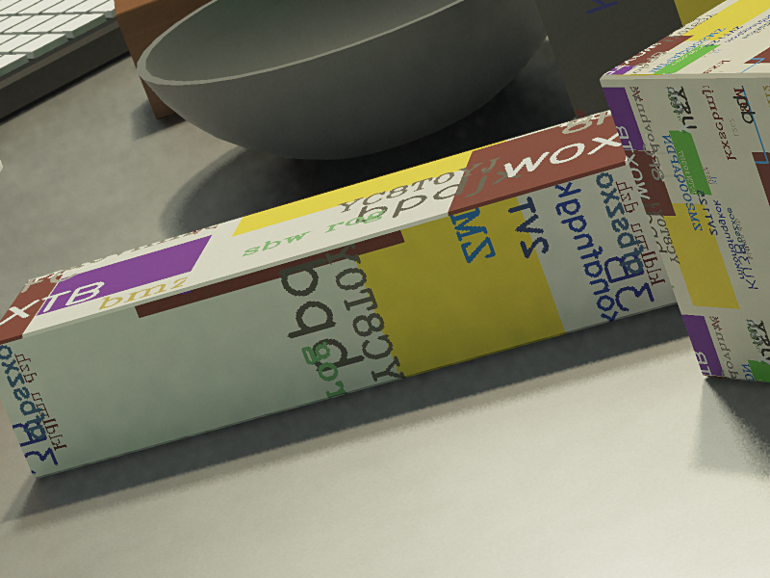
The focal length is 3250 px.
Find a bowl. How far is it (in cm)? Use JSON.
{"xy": [342, 84], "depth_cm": 95.9}
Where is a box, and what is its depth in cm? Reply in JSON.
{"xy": [330, 296], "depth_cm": 80.0}
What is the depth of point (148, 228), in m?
1.02
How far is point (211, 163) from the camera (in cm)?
106.2
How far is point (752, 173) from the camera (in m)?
0.69
